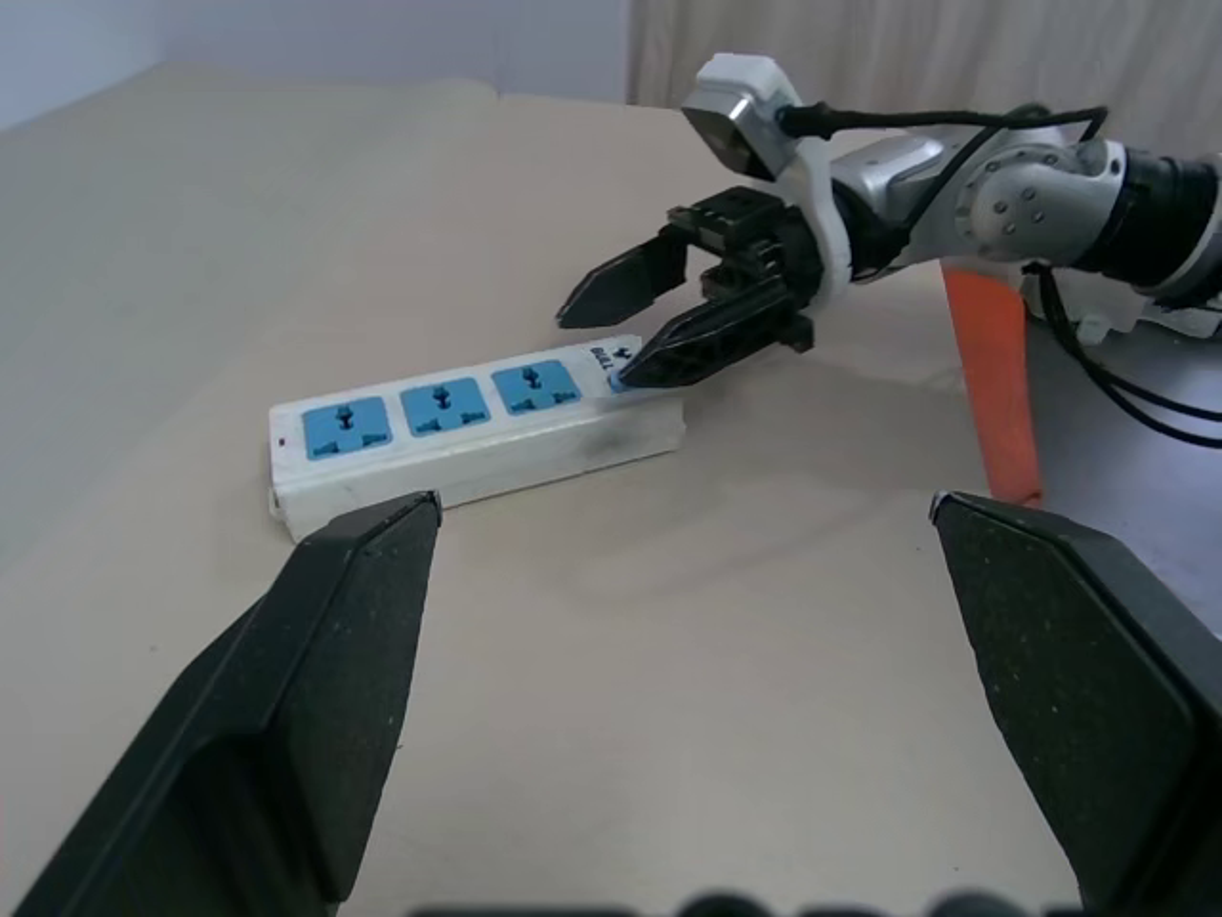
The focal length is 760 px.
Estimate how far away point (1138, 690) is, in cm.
6.4
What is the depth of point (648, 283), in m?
0.36
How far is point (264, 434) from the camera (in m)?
0.35
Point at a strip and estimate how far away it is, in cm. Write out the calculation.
Position in the image: (468, 430)
Endpoints: (269, 477), (659, 391)
Apparent span = sqrt((659 - 269)**2 + (477 - 391)**2) = 399 px
True span ~ 16.6 cm
Distance = focal length * true span / apparent span = 760 * 16.6 / 399 = 31.6 cm
